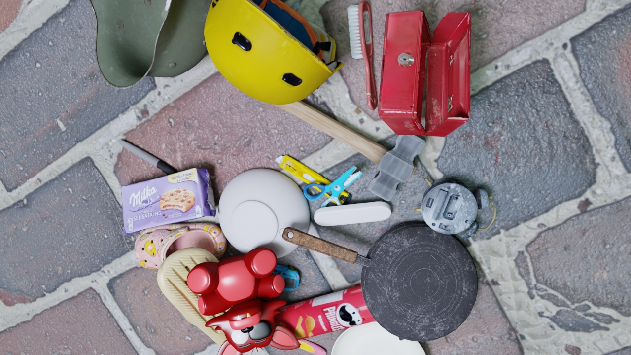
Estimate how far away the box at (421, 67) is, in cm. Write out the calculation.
Edges: (422, 11), (422, 135)
Actual span ≈ 18.1 cm
Span in the image = 135 − 11 = 124 px
Focal length ≈ 450 px
Distance = focal length × actual span / span in the image = 450 × 18.1 / 124 = 65.7 cm
